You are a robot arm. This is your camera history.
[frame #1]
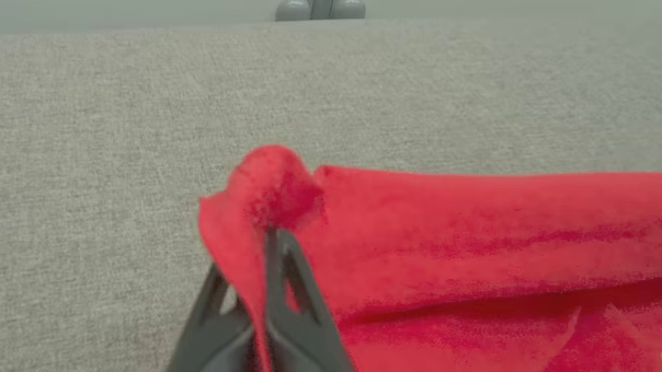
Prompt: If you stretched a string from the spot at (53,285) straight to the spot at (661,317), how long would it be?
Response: About 19.3 centimeters, straight-line.

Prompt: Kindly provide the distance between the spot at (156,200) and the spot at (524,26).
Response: Roughly 27.1 centimeters.

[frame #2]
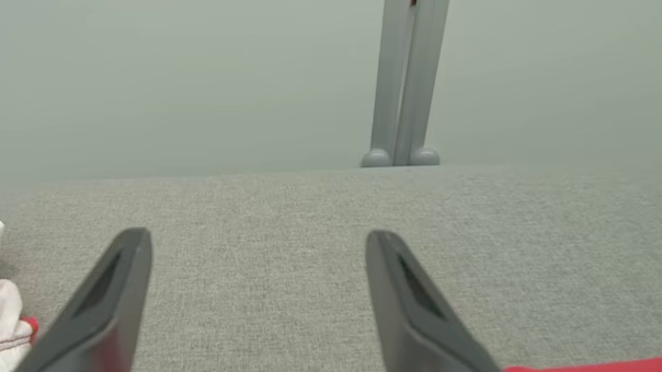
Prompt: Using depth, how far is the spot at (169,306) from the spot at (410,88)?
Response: Straight line: 52.8 centimeters.

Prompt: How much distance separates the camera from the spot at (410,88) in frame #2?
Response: I'd estimate 73.1 centimeters.

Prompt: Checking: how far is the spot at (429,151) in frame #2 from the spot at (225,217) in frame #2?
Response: About 47.3 centimeters, straight-line.

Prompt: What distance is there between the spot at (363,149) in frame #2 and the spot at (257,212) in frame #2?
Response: Somewhere around 41.4 centimeters.

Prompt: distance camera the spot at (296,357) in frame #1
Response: 7.2 centimeters, roughly.

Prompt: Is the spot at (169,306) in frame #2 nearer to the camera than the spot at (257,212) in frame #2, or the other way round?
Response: The spot at (169,306) in frame #2 is nearer the lens.

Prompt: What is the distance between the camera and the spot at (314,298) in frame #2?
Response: Estimated at 29.0 centimeters.

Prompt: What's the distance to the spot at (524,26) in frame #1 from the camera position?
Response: Close to 36.1 centimeters.

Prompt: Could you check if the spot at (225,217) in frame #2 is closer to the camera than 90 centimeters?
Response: Yep.

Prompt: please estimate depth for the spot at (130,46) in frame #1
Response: It's 26.9 centimeters away.

